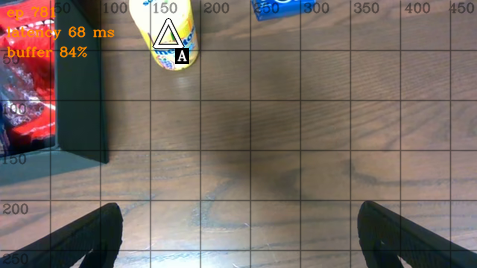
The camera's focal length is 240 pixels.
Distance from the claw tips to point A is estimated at 20 centimeters.
